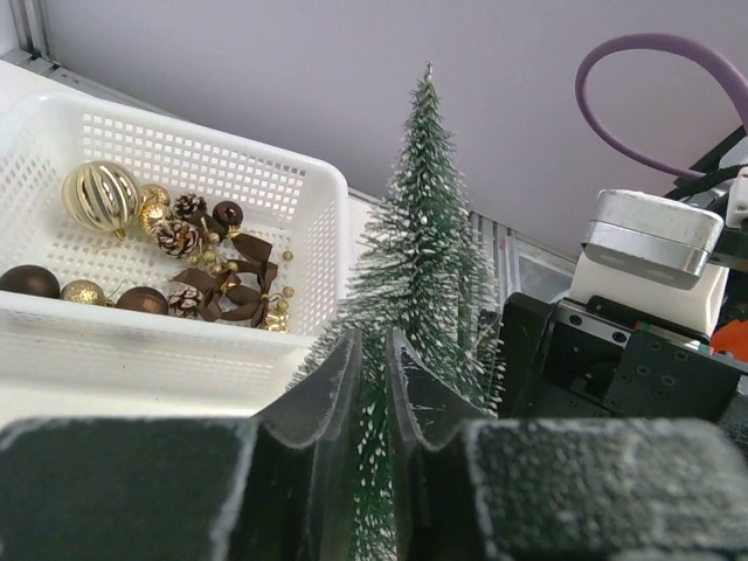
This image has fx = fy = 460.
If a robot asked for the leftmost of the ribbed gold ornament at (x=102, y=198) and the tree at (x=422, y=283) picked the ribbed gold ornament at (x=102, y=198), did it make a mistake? No
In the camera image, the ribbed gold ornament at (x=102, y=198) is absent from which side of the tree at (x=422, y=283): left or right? Right
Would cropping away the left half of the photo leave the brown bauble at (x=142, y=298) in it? No
